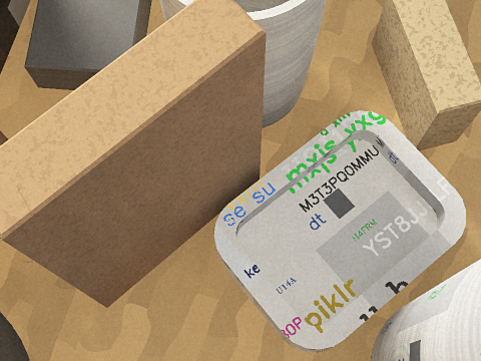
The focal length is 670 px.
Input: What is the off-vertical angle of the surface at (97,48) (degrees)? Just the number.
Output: 90
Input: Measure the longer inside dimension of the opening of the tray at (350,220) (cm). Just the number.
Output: 6.7
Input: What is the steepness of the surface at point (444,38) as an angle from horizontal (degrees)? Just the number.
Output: 0
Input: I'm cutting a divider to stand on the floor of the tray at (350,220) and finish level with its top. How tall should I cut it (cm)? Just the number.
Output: 1.0
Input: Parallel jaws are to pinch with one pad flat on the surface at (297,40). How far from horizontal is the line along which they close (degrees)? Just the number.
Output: 1
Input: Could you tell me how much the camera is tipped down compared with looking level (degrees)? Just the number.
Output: 72
